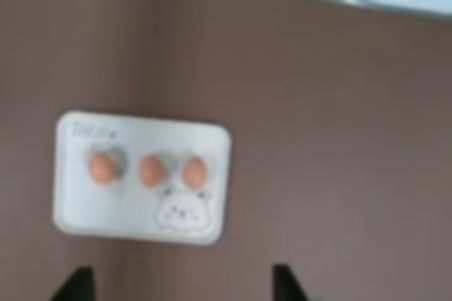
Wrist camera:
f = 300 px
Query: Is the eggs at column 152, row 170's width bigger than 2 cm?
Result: yes
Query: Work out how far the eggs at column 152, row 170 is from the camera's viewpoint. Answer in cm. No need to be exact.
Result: ~52 cm
